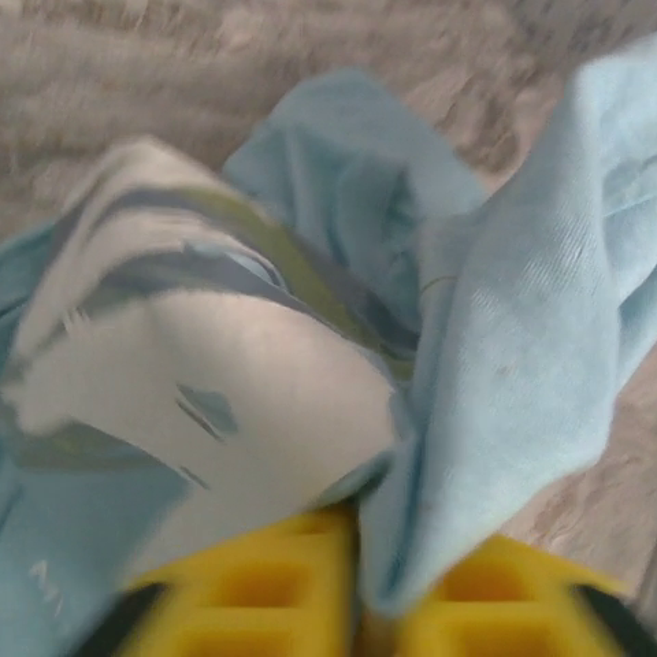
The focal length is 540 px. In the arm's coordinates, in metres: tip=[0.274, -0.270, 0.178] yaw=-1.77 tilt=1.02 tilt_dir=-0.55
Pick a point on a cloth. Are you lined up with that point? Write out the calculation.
Cloth: at (542, 288)
Spot straight below the gripper: (370, 531)
Offset right in the image ≈ 0.009 m
Offset up in the image ≈ 0.031 m
Image right, in the arm's axes = (cos(yaw), sin(yaw)) = (cos(-1.77), sin(-1.77)) = (-0.198, -0.980)
Image up, in the arm's axes = (-sin(yaw), cos(yaw)) = (0.980, -0.198)
Move = offset right * image right + offset up * image up = 0.009 * (-0.198, -0.980) + 0.031 * (0.980, -0.198) = (0.029, -0.015) m
Target = tip + move = (0.274, -0.270) + (0.029, -0.015) = (0.303, -0.285) m
Distance to move = sqrt(0.029^2 + (-0.015)^2) = 0.033 m
Lined up (within 0.02 m)? 0.033 >= 0.02, so no
